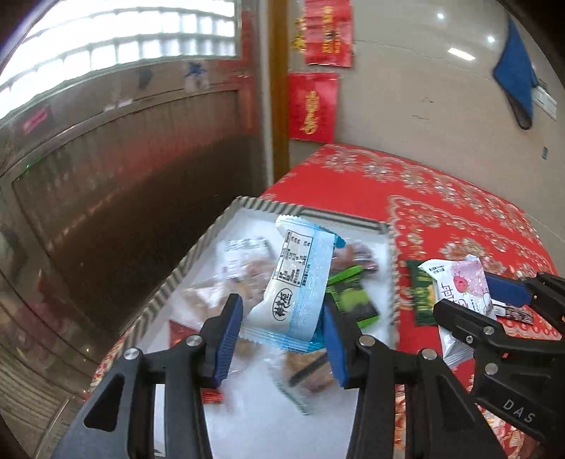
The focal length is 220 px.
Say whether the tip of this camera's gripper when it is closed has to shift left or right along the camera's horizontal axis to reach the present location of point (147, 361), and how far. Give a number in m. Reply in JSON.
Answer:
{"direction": "left", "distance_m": 0.052}

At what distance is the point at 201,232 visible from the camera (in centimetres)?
58.1

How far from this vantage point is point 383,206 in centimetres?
36.1

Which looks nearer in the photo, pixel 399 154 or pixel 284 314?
pixel 284 314

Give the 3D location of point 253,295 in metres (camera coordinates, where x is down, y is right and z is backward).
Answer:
(0.048, -0.024, -0.196)

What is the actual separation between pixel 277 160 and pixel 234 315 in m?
0.735

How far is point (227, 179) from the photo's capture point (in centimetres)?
61.0

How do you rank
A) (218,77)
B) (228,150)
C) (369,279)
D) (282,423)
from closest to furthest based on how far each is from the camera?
1. (282,423)
2. (369,279)
3. (218,77)
4. (228,150)

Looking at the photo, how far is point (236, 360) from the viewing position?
0.561 feet

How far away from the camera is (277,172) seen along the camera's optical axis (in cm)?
78.3

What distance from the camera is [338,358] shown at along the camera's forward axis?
0.075 m

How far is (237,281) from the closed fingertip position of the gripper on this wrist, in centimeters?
8.4

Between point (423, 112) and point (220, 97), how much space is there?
0.603m

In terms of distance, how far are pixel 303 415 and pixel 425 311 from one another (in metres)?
0.166

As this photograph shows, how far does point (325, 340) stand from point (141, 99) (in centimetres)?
45.5

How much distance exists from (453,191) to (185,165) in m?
0.689

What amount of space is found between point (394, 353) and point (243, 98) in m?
0.676

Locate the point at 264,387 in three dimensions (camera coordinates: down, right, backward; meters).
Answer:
(0.121, -0.012, -0.154)

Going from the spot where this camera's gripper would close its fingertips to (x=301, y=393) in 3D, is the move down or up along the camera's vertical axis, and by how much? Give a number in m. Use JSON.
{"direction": "down", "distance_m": 0.089}

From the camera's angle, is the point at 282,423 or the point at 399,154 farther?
the point at 399,154

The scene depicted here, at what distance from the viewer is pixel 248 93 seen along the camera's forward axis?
53.7 cm

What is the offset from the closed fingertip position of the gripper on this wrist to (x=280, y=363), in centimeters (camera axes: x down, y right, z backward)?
(7.1, 0.1, -4.0)

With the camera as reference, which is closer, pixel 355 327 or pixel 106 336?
pixel 355 327

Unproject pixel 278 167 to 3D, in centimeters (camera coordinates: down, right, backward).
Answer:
(-28.4, -0.2, -77.7)

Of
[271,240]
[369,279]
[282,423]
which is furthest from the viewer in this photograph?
[271,240]

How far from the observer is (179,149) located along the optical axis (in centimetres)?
41.7

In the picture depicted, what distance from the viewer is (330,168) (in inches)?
18.92
